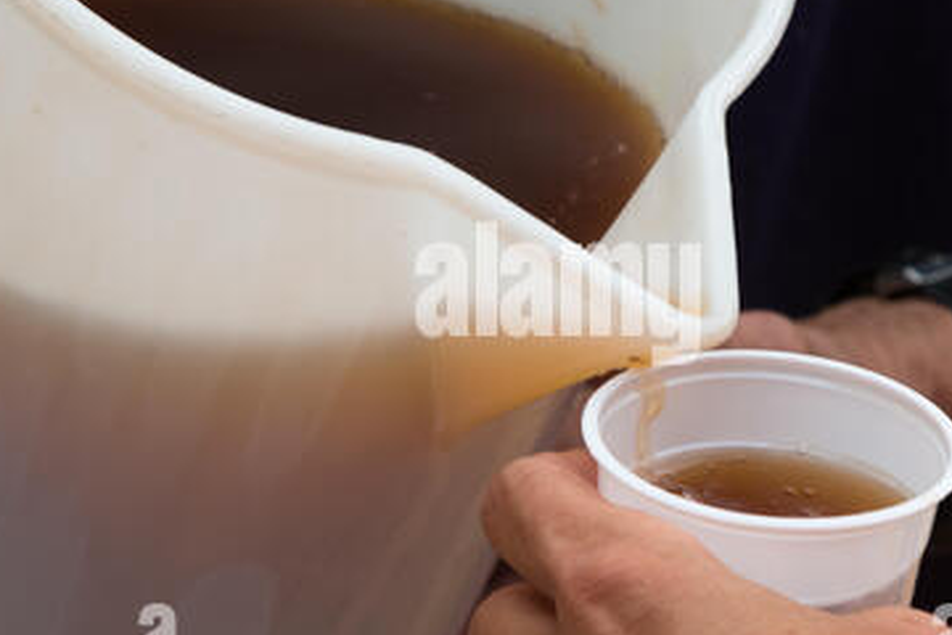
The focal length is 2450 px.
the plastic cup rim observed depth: 41 cm
